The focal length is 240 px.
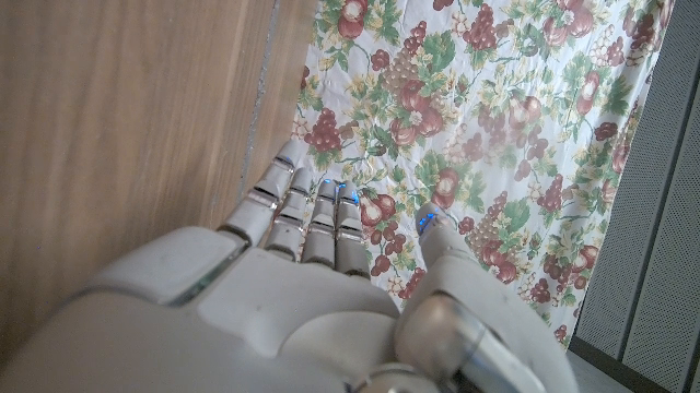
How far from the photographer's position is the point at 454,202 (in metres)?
0.604

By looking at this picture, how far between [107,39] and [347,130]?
0.477 m

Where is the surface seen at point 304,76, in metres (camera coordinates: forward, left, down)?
(0.536, 0.108, -0.260)

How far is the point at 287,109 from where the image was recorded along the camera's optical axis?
449mm

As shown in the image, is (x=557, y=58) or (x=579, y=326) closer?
(x=557, y=58)

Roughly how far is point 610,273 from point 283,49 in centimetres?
159.7

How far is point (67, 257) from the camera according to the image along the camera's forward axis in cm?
9.9

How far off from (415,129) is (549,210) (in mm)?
412

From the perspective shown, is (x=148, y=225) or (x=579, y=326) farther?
(x=579, y=326)

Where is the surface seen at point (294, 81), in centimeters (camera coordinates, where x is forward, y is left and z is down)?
(45.8, 11.1, -21.5)

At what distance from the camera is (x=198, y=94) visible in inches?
6.51

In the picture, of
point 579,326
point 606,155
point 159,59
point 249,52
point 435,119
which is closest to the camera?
point 159,59

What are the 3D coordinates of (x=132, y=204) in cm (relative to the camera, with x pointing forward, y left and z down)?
(12.8, 11.6, 0.0)

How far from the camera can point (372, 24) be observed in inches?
21.19

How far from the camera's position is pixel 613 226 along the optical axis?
1154 mm

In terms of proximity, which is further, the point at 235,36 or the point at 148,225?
the point at 235,36

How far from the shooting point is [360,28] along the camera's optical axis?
1.761 ft

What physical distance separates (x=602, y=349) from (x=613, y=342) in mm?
64

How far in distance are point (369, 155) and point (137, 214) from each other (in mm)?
474

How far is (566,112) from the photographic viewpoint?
0.608m

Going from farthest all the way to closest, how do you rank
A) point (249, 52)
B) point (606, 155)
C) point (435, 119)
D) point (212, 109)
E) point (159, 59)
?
point (606, 155)
point (435, 119)
point (249, 52)
point (212, 109)
point (159, 59)

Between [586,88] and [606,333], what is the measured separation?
1.132 meters

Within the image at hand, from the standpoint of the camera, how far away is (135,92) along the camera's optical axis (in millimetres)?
114
